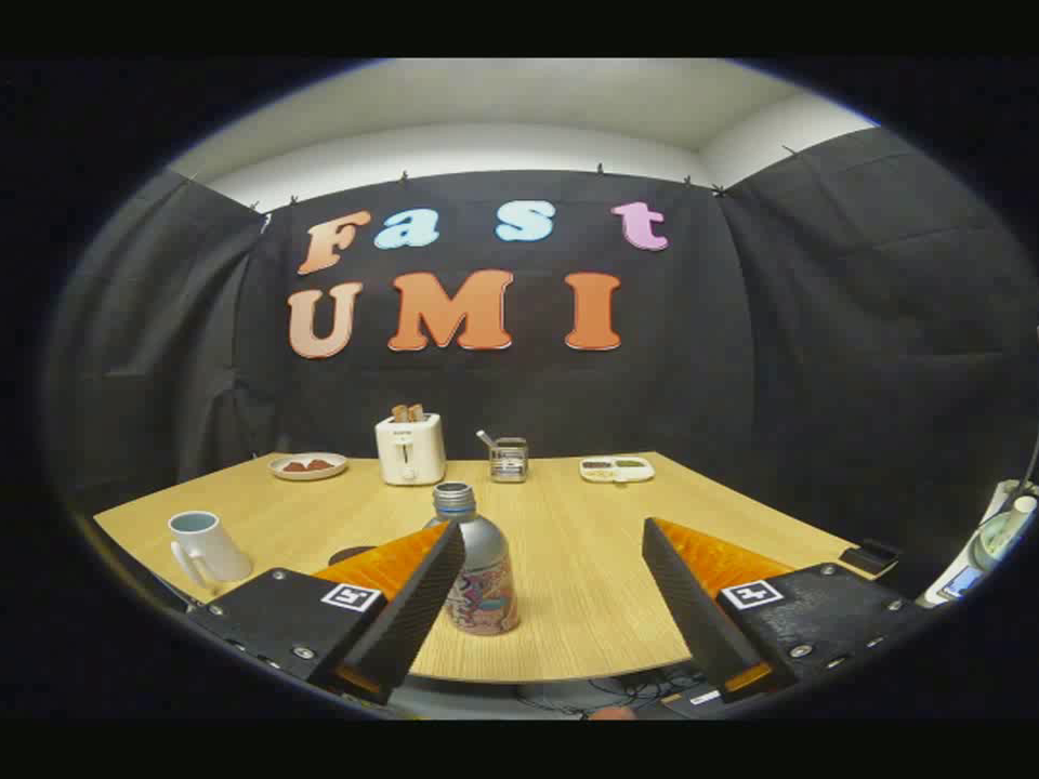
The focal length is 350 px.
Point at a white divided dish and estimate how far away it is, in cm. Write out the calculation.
Location: (618, 469)
Opposite edges: (579, 469), (654, 469)
Apparent size = 654 - 579 = 75 px
Real size ~ 16.8 cm
Distance from the camera = focal length * real size / apparent size = 350 * 16.8 / 75 = 78.4 cm
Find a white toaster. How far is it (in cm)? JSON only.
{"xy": [410, 447], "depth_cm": 68.5}
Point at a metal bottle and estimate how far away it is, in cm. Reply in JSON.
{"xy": [478, 568], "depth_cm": 21.1}
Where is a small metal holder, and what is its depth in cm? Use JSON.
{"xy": [507, 460], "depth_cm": 72.6}
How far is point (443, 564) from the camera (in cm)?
11.6
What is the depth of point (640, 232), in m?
0.999
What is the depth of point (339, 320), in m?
0.976
